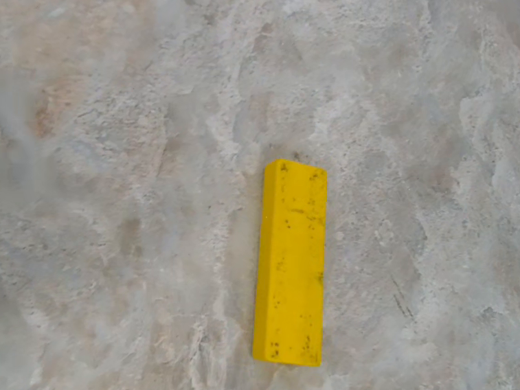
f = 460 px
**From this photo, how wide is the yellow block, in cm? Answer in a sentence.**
It's about 3.2 centimeters across.

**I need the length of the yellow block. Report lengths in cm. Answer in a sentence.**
It's about 9.0 centimeters long.

